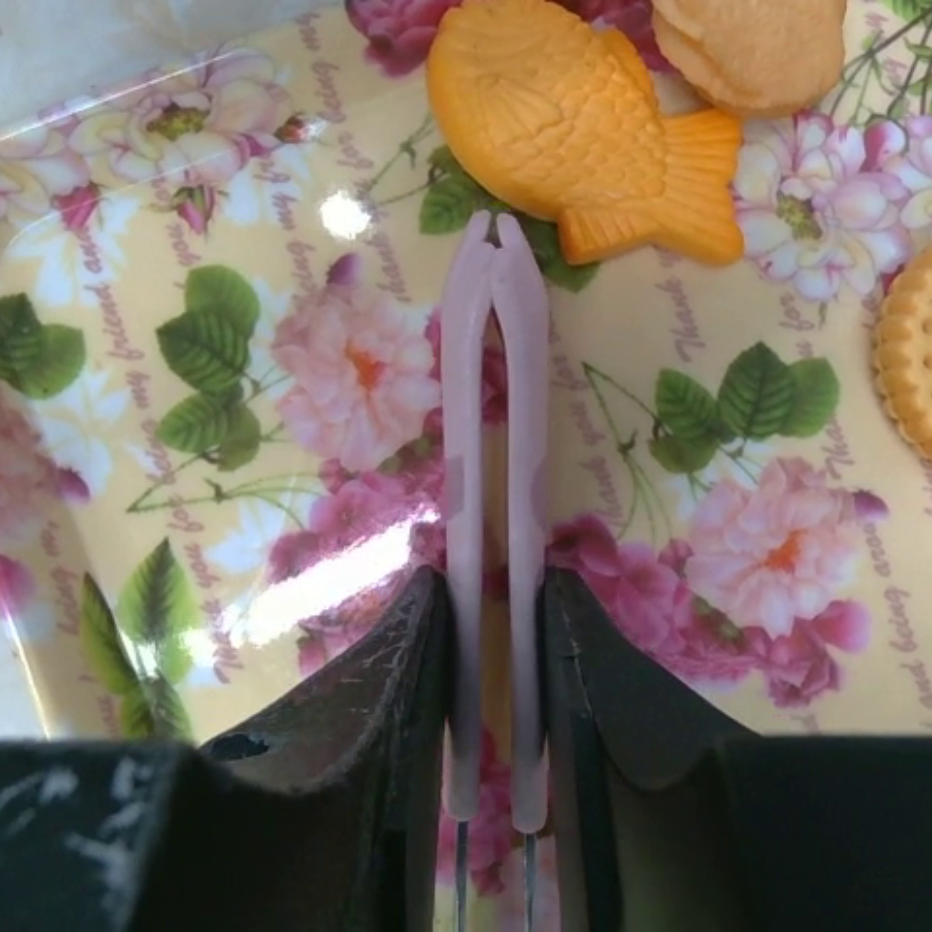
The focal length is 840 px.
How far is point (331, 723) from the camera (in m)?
0.08
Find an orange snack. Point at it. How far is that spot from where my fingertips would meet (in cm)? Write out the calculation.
Where the fingertips would meet: pixel (504, 588), depth ≈ 14.9 cm
Orange snack: pixel (614, 169), depth ≈ 14.2 cm
Forward = object depth - fingertip depth = 14.2 - 14.9 = -0.7 cm
Right of the fingertips ≈ 1.9 cm
Down from the fingertips ≈ -7.2 cm
Total distance = √(forward² + right² + down²) = √((-0.7)² + 1.9² + (-7.2)²) = 7.5 cm
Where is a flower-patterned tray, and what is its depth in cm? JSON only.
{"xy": [167, 253], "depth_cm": 15.3}
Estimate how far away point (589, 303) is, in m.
0.15
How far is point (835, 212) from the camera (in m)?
0.16
